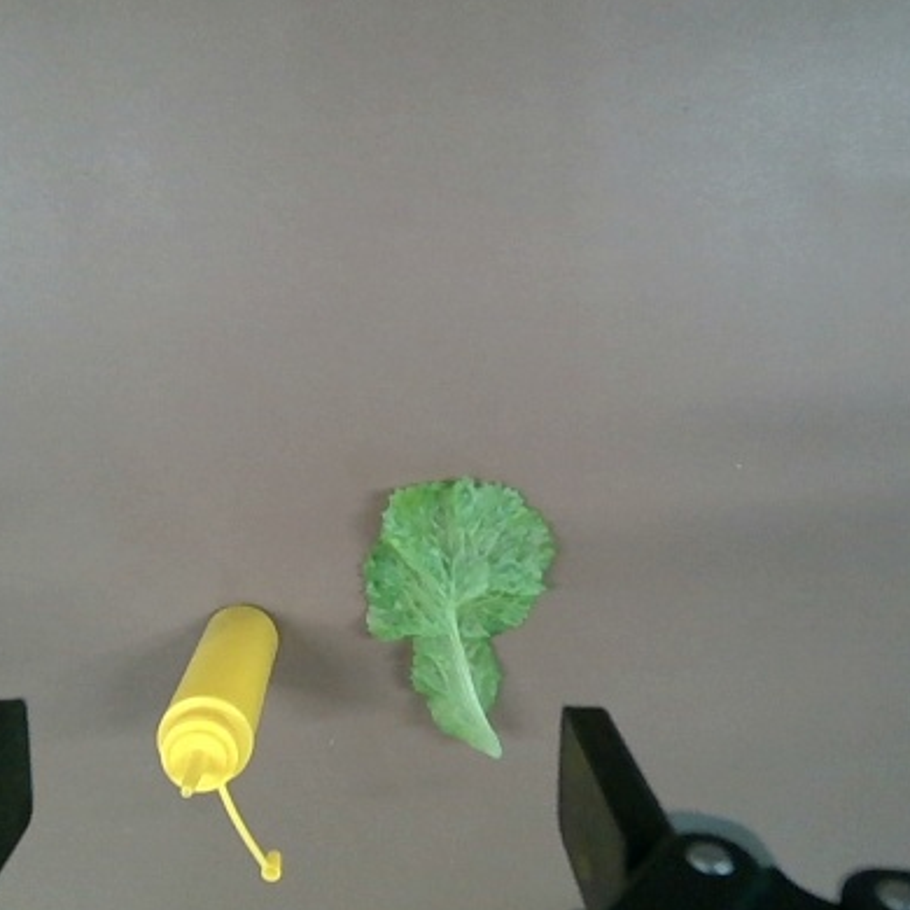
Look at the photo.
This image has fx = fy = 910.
Based on the wrist camera, what up or down move of the end effector aligns it with the yellow squeeze bottle at (208, 726), in centimeters? Answer: down 12.8 centimetres
how far is the hand from the lettuce leaf at (458, 563) at the finger tips
Give it in centimeters. Answer: 39.5 centimetres
Determine the axial distance between the fingertips and the yellow squeeze bottle at (208, 726). Give it in centimeters. Answer: 25.6 centimetres
Left/right offset of the yellow squeeze bottle at (208, 726) with respect to the end effector, in centimeters? Answer: left 6.1 centimetres
